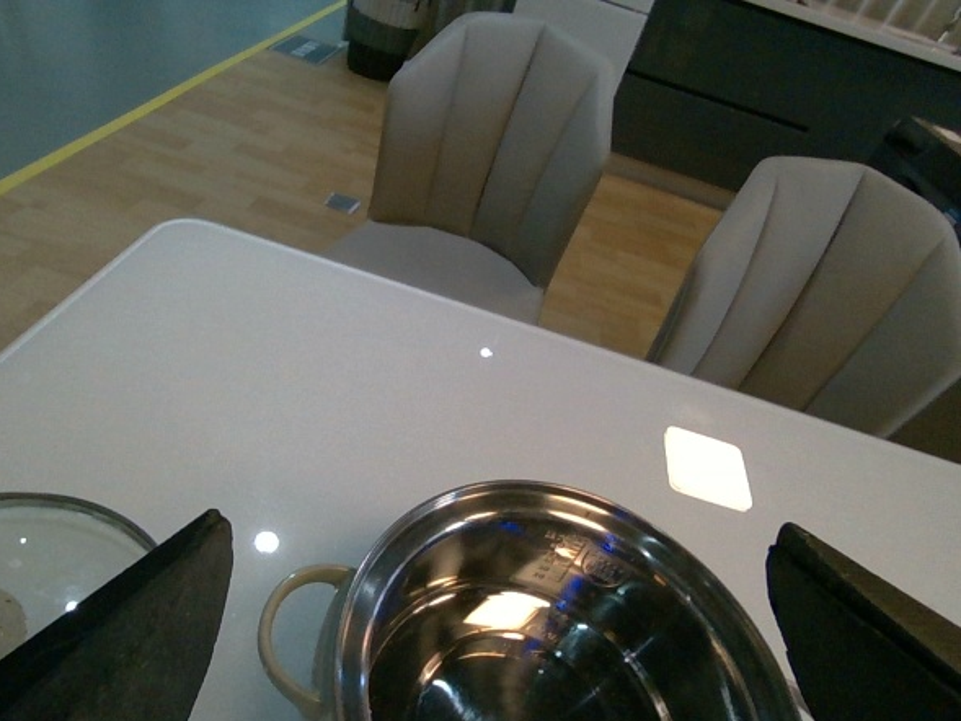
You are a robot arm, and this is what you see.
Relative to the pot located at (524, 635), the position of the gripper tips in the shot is higher.
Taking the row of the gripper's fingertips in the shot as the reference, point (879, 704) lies below it.
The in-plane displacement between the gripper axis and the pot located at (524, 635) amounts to 48 mm right and 269 mm down.
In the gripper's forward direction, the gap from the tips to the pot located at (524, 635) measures 208 mm.
